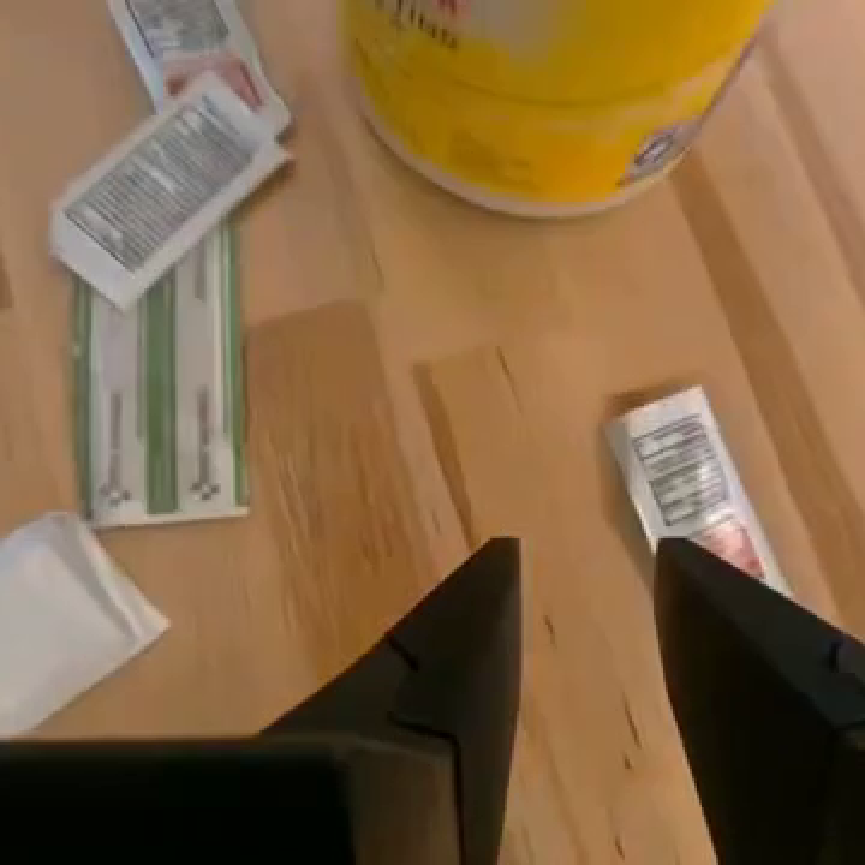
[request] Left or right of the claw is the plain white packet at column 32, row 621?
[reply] left
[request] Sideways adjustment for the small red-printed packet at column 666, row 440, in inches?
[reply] right by 1.1 inches
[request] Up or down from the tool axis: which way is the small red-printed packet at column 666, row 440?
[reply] down
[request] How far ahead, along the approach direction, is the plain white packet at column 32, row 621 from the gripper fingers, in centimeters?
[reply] 5.2 centimeters
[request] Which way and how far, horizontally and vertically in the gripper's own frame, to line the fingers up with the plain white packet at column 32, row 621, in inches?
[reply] left by 4.8 inches / down by 1.8 inches
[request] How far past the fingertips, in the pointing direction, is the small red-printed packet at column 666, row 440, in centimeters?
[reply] 10.4 centimeters
